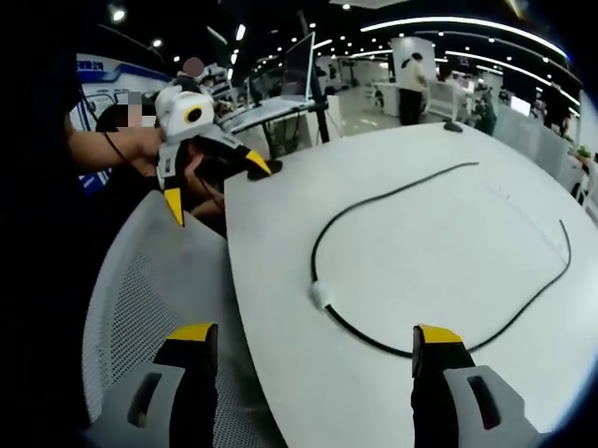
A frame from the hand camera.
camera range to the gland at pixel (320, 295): 23.1 cm
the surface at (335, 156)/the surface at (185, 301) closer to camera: The surface at (185, 301)
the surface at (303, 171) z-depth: 48.4 cm
